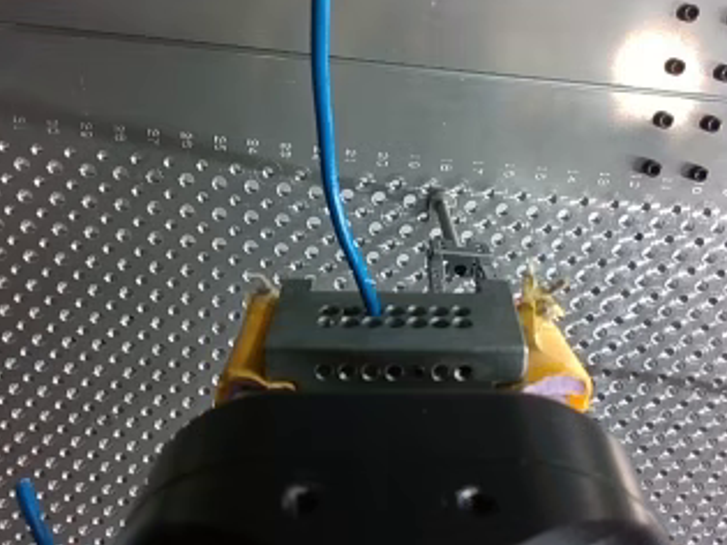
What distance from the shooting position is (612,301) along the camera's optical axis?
45.7 cm

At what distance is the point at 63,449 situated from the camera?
0.509 metres

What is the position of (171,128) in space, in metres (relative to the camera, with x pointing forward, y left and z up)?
(0.425, 0.115, 0.087)

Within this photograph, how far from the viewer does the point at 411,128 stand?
1.377 ft

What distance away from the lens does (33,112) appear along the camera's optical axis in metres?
0.423

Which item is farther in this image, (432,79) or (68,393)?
(68,393)

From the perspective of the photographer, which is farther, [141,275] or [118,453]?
[118,453]

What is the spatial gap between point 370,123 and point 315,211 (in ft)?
0.218

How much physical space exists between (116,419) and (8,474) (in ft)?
0.322

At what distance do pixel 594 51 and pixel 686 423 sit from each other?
27.2 centimetres

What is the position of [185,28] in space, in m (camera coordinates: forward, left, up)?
(0.402, 0.101, 0.139)

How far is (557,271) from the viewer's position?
0.453 m

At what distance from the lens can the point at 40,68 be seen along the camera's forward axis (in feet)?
1.356

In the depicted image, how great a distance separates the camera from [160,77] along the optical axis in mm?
414

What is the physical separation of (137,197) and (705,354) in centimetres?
39.2

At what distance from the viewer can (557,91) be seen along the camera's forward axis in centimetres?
41.0

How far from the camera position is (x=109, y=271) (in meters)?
0.458

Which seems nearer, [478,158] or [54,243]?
[478,158]

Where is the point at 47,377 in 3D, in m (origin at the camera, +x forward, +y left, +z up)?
(0.487, 0.217, -0.072)

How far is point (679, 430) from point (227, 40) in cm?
40.5

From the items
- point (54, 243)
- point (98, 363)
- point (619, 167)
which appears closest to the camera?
point (619, 167)

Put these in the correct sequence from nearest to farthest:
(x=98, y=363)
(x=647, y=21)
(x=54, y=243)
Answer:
(x=647, y=21), (x=54, y=243), (x=98, y=363)

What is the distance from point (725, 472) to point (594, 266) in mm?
200
